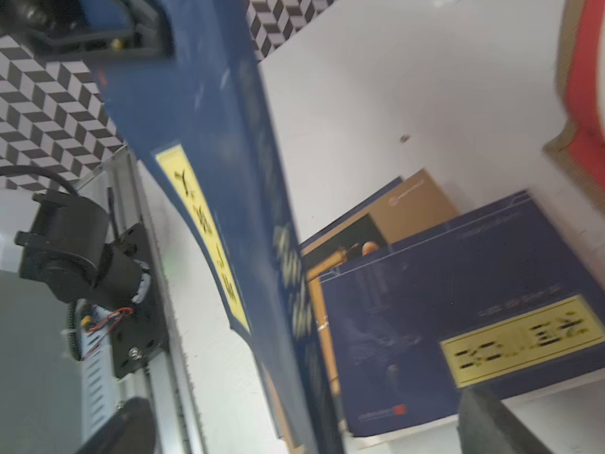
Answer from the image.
Which side should I shove the navy book from, right or left, so it slides out of the frame across the more distant side edge? Answer: right
In the camera's view, would moving the gripper a little to the right bring it sideways nearer to the navy book? Answer: yes
